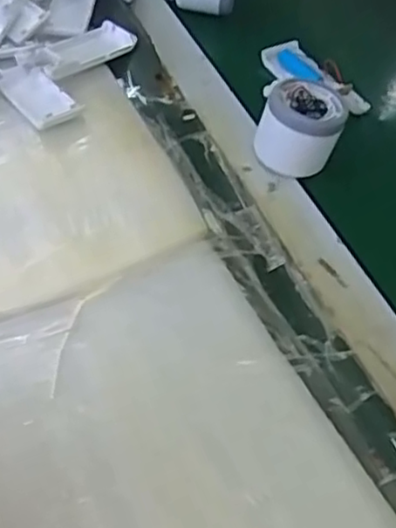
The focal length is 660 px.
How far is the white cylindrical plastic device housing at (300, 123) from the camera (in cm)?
50.0
